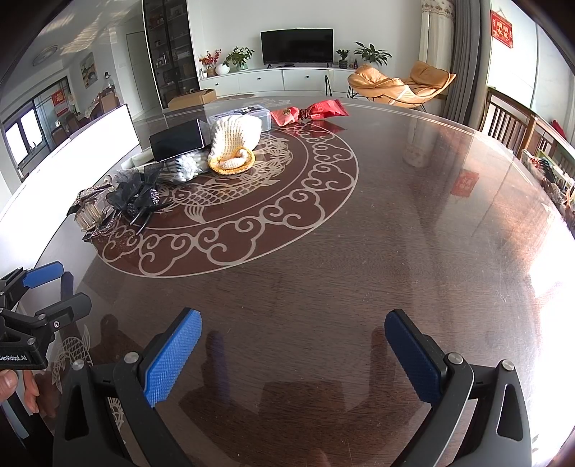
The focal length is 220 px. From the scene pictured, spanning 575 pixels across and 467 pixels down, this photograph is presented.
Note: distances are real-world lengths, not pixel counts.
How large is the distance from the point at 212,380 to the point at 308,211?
0.141 metres

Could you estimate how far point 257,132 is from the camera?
0.768 feet

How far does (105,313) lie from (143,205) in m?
0.113

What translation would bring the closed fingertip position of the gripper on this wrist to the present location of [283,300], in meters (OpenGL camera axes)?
(-0.006, 0.005, -0.001)

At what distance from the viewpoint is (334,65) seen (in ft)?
7.747

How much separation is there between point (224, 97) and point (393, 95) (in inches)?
101.00

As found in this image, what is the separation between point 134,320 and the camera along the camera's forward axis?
12.1 centimetres

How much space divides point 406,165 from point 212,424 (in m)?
0.297

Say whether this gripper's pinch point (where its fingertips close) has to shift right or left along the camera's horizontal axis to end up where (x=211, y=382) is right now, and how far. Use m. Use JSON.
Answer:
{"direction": "left", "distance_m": 0.044}

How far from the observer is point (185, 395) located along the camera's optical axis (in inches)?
3.66

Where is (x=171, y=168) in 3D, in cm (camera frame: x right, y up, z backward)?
(-12.9, 8.5, -20.4)

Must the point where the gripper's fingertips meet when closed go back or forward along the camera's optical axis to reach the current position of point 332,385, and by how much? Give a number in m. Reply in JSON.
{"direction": "back", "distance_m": 0.032}

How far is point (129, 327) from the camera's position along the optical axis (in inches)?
4.63

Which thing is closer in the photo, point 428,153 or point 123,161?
point 428,153

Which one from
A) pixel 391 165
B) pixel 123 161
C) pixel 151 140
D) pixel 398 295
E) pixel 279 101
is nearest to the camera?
pixel 398 295

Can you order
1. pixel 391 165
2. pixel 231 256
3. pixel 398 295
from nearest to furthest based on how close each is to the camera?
pixel 398 295
pixel 231 256
pixel 391 165

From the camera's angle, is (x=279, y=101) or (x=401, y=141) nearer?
(x=401, y=141)

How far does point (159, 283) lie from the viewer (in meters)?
0.141

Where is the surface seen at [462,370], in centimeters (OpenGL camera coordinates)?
(6.0, -4.3, -5.1)

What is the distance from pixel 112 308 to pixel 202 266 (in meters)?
0.086

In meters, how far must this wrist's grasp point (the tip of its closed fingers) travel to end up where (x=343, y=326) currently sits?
0.032

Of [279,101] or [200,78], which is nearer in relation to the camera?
[279,101]

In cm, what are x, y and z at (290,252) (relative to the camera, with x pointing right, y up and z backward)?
(0.0, -0.3, -15.3)

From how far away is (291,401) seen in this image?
0.093 metres

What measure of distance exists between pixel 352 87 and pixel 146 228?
7.148 feet

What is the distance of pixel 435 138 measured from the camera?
0.974ft

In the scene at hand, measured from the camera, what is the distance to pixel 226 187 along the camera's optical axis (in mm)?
208
